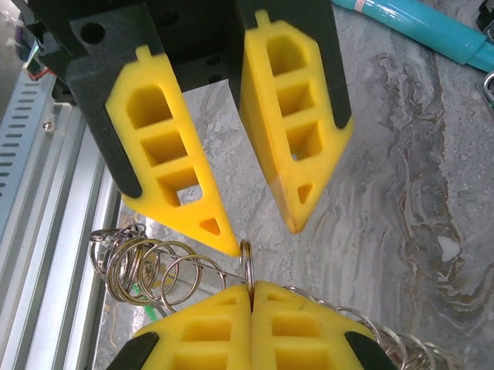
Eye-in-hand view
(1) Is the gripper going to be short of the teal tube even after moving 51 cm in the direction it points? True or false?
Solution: false
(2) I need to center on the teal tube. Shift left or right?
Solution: right
